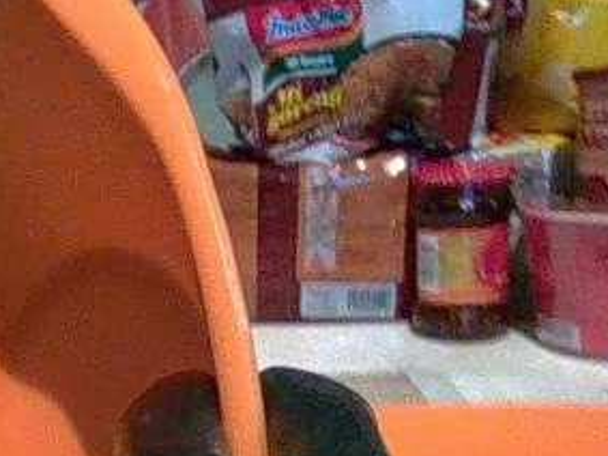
Prompt: From the point at column 441, row 280, how far is the point at column 520, row 396? Report lengths in mm. Answer in JSON.
Response: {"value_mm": 114}

Prompt: From the point at column 312, row 168, how far is the point at column 213, row 265? Report lengths in mm. Answer in JSON.
Response: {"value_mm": 521}

Prompt: From the point at column 353, row 302, how far is the point at column 424, row 132? Report lengths in mm. Answer in JSON.
Response: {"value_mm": 121}

Prompt: The point at column 312, row 168 and the point at column 520, row 396: which one is nearer to the camera? Answer in JSON.
Response: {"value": "point at column 520, row 396"}

Prompt: What distance is the point at column 213, row 265 from the camera at? Report lengths in mm. Answer in JSON.
Response: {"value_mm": 76}

Prompt: Depth to the point at column 353, row 302, please. Report lengths in mm. Answer in JSON.
Response: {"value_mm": 612}

Prompt: Please tell me the depth of the point at column 441, row 280 as seen from the camera. Report lengths in mm. Answer in JSON.
Response: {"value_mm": 563}

